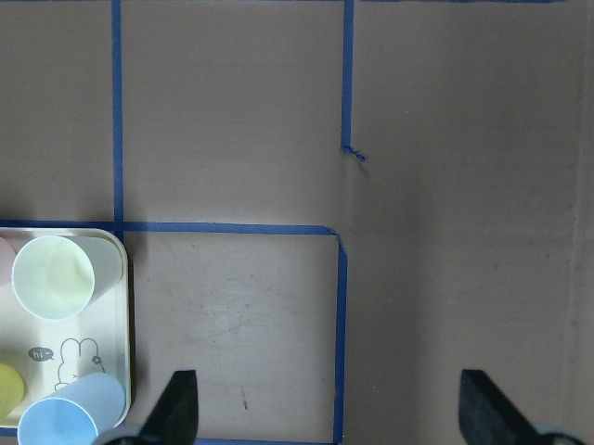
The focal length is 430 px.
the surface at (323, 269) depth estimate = 18.0 inches
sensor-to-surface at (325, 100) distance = 17.5 inches
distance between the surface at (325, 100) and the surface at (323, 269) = 7.0 inches
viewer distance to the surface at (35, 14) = 17.7 inches
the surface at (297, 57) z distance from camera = 17.4 inches
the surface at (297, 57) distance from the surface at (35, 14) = 11.0 inches
